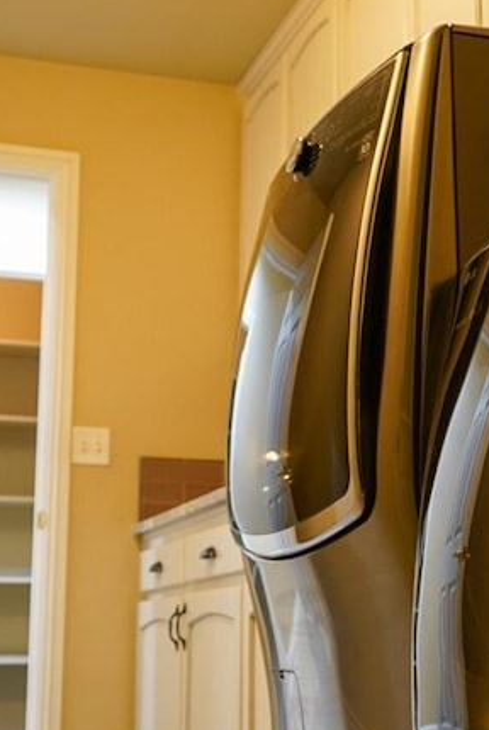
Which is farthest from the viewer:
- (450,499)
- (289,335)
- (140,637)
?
(140,637)

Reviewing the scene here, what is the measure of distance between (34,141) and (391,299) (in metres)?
2.69

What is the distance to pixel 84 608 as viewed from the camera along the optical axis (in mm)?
3836

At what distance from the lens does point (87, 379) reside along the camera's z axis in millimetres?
3981

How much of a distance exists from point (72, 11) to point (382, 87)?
86.7 inches

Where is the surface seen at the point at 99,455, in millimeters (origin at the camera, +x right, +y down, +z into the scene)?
(-429, 270, 3943)

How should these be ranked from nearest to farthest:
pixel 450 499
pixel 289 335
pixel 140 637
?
1. pixel 450 499
2. pixel 289 335
3. pixel 140 637

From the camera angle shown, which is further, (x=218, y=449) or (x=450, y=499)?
(x=218, y=449)

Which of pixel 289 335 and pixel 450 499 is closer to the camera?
pixel 450 499

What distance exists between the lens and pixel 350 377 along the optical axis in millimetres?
1584

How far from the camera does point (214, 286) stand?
4.16 meters

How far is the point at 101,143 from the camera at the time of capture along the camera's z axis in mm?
4127

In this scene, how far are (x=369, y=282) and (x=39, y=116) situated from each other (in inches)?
105

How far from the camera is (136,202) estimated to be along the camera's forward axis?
413 centimetres

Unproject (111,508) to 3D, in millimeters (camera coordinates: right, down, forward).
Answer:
(-392, 424, 3924)

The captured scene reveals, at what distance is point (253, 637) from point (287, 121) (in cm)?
159

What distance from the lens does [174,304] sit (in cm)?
411

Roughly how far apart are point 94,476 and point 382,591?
8.07ft

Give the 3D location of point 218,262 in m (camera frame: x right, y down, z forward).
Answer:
(-0.08, -0.32, 4.17)

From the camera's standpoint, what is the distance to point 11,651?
5693 mm

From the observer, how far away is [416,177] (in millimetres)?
1607

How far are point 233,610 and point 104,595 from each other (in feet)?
3.34
